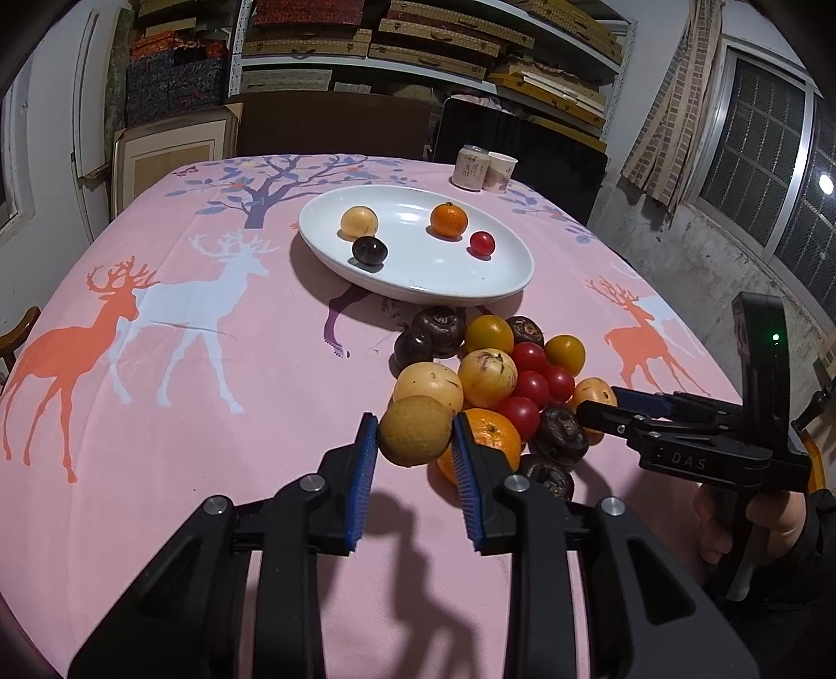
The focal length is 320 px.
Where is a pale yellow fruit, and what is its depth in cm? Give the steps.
Pixel: (428, 378)
Opposite edges: (397, 378), (462, 392)
Apparent size = √((462 − 397)² + (392 − 378)²) = 66 px
Physical size ≈ 4.0 cm
Distance from the camera = focal length × physical size / apparent size = 320 × 4.0 / 66 = 19.4 cm
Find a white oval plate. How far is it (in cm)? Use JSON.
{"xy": [425, 269], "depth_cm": 31.8}
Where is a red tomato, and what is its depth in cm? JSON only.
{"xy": [523, 413], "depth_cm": 18.7}
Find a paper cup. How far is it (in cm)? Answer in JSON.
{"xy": [500, 168], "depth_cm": 58.4}
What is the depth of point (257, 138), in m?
1.034
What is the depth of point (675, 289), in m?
1.175
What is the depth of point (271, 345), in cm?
21.8
